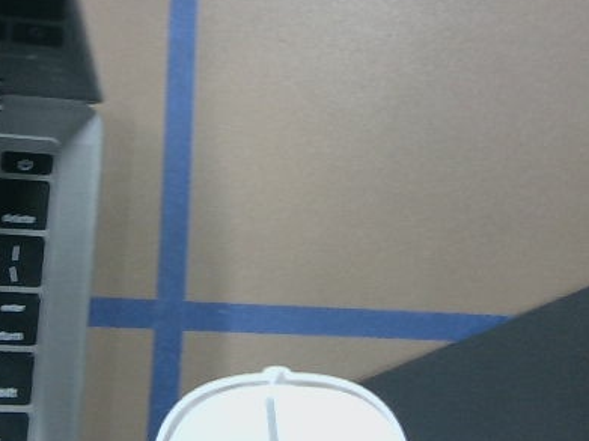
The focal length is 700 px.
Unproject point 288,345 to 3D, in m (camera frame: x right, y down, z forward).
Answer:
(-0.002, 0.044, 0.245)

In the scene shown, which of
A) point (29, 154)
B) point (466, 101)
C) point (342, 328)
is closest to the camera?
point (29, 154)

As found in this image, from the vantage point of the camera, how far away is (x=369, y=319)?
0.253 m

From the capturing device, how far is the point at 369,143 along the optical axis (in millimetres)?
260

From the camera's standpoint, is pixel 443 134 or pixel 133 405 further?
pixel 443 134

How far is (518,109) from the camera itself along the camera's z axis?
275 millimetres

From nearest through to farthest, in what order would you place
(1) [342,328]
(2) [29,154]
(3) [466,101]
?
(2) [29,154] < (1) [342,328] < (3) [466,101]

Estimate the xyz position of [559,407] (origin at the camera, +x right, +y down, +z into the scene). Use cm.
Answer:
(9.5, 6.8, 26.4)

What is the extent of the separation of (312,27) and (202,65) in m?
0.044

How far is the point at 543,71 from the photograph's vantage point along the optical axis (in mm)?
279

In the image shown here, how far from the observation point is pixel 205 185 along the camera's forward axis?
0.245 m

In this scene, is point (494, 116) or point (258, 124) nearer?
point (258, 124)

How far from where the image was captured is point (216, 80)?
0.250 m

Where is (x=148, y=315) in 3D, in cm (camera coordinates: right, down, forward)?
(-5.0, 3.2, 23.6)

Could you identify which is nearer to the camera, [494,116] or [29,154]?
[29,154]

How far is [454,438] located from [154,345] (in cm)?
11.1

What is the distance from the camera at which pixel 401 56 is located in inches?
10.50

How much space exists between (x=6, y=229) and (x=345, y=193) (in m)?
0.118

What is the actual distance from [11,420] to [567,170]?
218mm

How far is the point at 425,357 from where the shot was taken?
25.5 cm

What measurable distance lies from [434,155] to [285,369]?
9.6 cm

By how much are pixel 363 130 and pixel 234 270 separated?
7.1 centimetres

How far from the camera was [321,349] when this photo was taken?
0.812 ft
